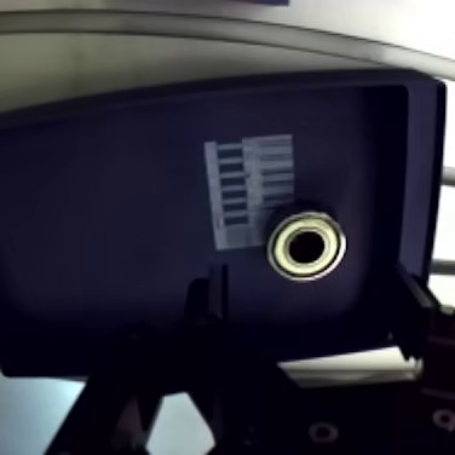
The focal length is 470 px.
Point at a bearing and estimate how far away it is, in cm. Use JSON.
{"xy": [305, 246], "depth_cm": 20.2}
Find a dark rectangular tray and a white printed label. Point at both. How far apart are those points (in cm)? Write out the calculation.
Dark rectangular tray: pixel (78, 218), depth ≈ 20.1 cm
White printed label: pixel (248, 188), depth ≈ 19.5 cm
Gap in the image plane ≈ 7.6 cm
Depth gap = 20.1 - 19.5 = 0.6 cm
Straight-line distance = √(gap in the image plane² + depth gap²) = √(7.6² + 0.6²) = 7.6 cm
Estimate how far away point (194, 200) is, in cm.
19.7
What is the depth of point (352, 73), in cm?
17.0
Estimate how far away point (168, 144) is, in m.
0.186
